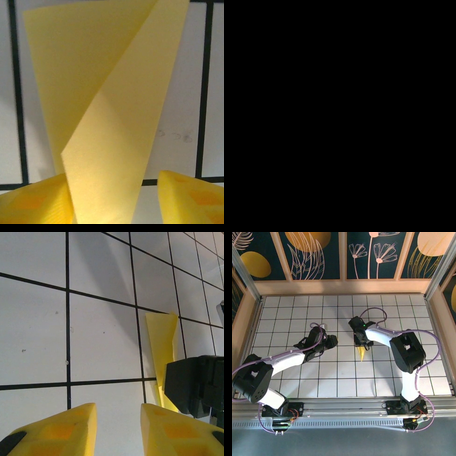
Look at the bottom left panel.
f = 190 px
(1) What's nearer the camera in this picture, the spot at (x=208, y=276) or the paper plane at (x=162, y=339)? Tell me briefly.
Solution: That's the paper plane at (x=162, y=339).
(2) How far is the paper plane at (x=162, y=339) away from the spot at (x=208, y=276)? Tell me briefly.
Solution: About 24.6 cm apart.
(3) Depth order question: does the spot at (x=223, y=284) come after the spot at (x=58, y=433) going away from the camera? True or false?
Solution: true
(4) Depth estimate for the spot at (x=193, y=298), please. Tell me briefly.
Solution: The depth is 35.1 cm.
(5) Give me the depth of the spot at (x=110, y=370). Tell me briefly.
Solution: Around 21.2 cm.
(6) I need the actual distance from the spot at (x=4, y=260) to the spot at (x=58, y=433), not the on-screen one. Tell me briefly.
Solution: The distance is about 16.8 cm.
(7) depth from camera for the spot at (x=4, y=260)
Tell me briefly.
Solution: 17.1 cm, roughly.
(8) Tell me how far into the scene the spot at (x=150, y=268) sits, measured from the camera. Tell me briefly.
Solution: It's roughly 29.4 cm from the lens.
